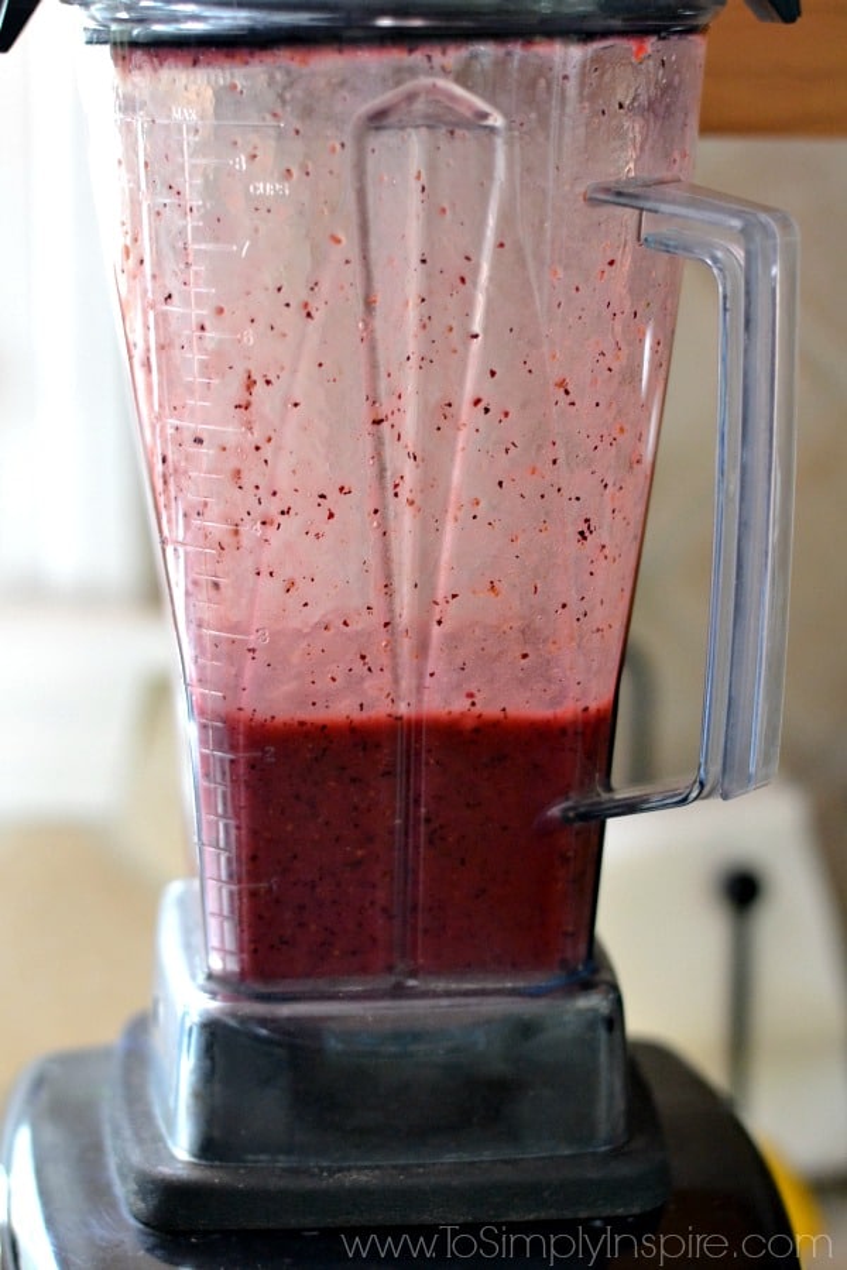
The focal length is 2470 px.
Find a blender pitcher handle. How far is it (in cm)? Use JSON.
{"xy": [739, 486], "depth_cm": 62.2}
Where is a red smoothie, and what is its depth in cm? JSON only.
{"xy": [412, 845], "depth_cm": 65.9}
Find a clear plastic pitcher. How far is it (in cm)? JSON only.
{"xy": [408, 476], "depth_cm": 63.1}
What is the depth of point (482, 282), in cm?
61.6
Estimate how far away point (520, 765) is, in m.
0.657
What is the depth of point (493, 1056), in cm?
66.0
